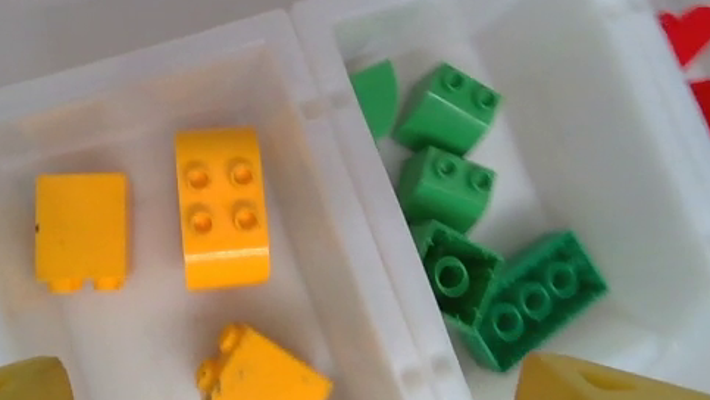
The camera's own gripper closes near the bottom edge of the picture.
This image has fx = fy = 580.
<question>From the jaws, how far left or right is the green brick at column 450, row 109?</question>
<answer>right: 6.9 centimeters</answer>
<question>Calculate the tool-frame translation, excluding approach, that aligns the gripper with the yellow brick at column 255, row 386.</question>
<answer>left: 1.2 centimeters and down: 9.0 centimeters</answer>
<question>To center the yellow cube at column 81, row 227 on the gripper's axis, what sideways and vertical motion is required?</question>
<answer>left: 7.5 centimeters and down: 3.7 centimeters</answer>
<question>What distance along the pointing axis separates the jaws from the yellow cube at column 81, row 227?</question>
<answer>~11.0 centimeters</answer>
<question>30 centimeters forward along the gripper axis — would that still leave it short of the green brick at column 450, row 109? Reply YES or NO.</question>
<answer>NO</answer>
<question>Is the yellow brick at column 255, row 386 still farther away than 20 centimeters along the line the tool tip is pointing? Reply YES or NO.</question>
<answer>NO</answer>
